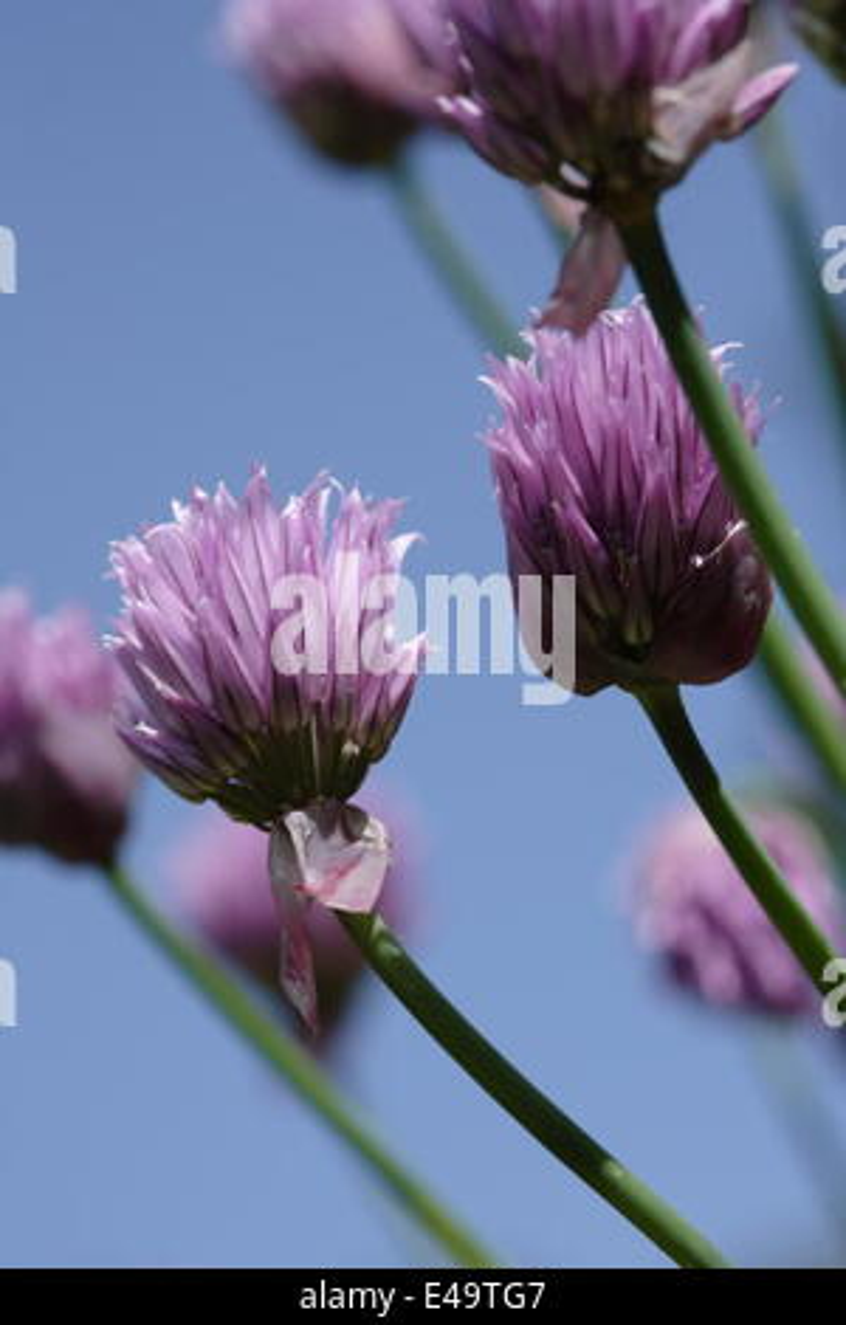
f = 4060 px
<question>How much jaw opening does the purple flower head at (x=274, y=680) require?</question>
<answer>about 22 mm</answer>
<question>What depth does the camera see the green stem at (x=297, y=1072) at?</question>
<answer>about 394 mm</answer>
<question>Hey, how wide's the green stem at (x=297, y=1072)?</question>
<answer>about 3 mm</answer>
